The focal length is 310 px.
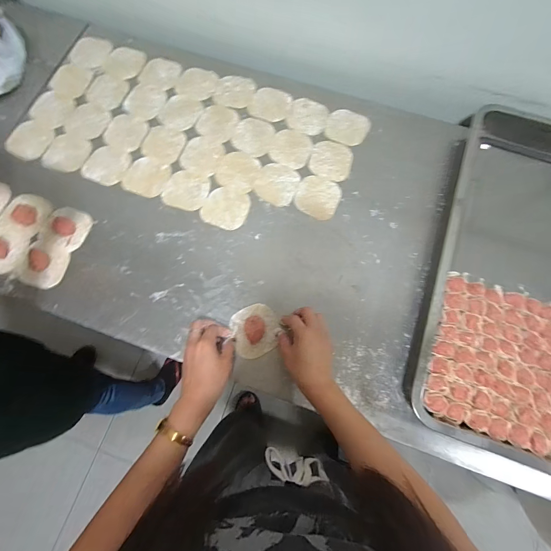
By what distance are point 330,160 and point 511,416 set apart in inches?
19.96

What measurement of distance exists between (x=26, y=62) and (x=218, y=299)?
65.0 cm

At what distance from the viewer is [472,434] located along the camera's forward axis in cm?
45.0

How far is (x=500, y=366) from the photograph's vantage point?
0.473m

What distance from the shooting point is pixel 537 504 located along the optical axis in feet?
2.520

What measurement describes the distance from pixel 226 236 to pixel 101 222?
230 millimetres

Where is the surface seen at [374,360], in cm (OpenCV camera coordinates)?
(15.8, 13.7, 50.5)

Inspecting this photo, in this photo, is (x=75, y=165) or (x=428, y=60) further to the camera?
(x=428, y=60)

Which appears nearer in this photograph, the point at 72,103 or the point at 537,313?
the point at 537,313

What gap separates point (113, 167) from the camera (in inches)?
23.58

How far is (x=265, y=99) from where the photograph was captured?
64.8cm

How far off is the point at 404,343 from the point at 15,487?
147.9 centimetres

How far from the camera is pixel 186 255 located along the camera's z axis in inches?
21.77

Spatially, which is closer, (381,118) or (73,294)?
(73,294)

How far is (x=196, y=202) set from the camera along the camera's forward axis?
0.581 m

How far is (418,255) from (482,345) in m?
0.172

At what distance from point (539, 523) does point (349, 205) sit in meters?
0.936

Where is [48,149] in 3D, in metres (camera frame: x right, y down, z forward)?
(-0.437, -0.243, 0.604)

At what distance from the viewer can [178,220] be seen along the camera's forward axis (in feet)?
1.871

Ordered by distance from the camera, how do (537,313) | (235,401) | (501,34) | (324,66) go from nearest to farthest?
1. (537,313)
2. (501,34)
3. (324,66)
4. (235,401)

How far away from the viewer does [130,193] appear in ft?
1.898

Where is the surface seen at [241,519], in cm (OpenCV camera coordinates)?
(-2.7, 19.5, 25.1)

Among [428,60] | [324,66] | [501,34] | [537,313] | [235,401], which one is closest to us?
[537,313]
